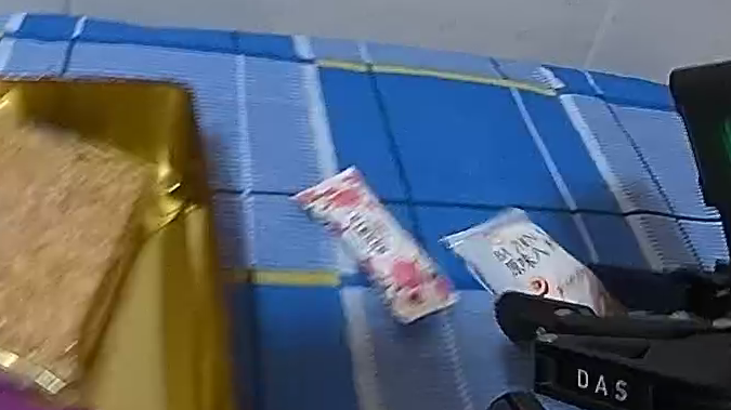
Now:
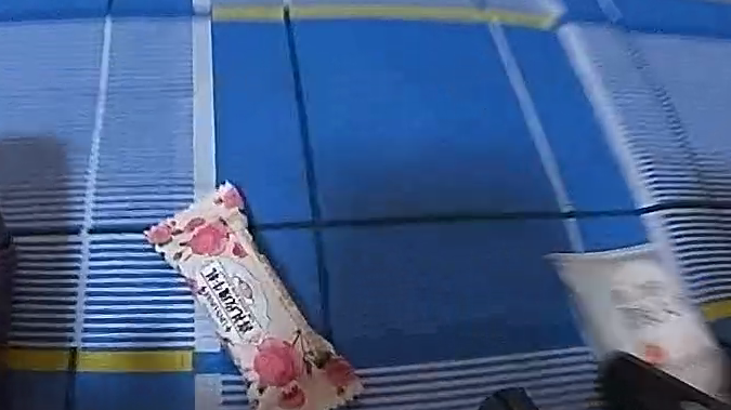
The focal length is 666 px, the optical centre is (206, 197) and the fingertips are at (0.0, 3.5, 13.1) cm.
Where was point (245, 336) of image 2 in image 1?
[382, 256]
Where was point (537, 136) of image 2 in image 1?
[549, 162]
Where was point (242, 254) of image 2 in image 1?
[372, 207]
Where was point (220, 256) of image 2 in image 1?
[357, 208]
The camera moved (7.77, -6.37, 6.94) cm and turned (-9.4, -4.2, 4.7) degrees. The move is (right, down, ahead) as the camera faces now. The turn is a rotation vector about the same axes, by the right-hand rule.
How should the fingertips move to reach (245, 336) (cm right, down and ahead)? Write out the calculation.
Same point in image 1: (382, 256)
Lens distortion: small
With the camera's turn undone = (382, 256) rotated by (9.4, 4.2, -4.7) degrees = (435, 130)
Parallax in y = 130 - 336 = -206 px
Pixels from centre = 130 - 197 = -67 px
Depth = (focal length * move down - pixels from centre * move ahead) / parallax = (666 * (-6.37) - (-67) * 6.94) / (-206) = (-4242.42 - (-464.98)) / (-206) = -3777.44 / (-206) = 18.3 cm
Right of the camera = (x - centre x) * depth / focal length = (245 - 206) * 18.3 / 666 = 1.1 cm
Down from the camera = (y - centre y) * depth / focal length = (336 - 197) * 18.3 / 666 = 3.8 cm
From the fingertips = (right, down, depth) - fingertips = (1.1, 3.8, 18.3) - (0.0, 3.5, 13.1) = (1.1, 0.3, 5.2) cm
Is that point where the fingertips would close? no
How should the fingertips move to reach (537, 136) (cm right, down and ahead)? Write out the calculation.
Same point in image 1: (549, 162)
Lens distortion: large, but it has little effect on this depth
With the camera's turn undone = (549, 162) rotated by (9.4, 4.2, -4.7) degrees = (615, 14)
Parallax in y = 14 - 136 = -122 px
Pixels from centre = 14 - 197 = -183 px
Depth = (focal length * move down - pixels from centre * move ahead) / parallax = (666 * (-6.37) - (-183) * 6.94) / (-122) = (-4242.42 - (-1270.02)) / (-122) = -2972.4 / (-122) = 24.4 cm
Right of the camera ~ 13.4 cm
Down from the camera ~ -2.4 cm
From the fingertips = (right, down, depth) - fingertips = (13.4, -2.4, 24.4) - (0.0, 3.5, 13.1) = (13.4, -5.9, 11.3) cm
Is that point where the fingertips would close? no
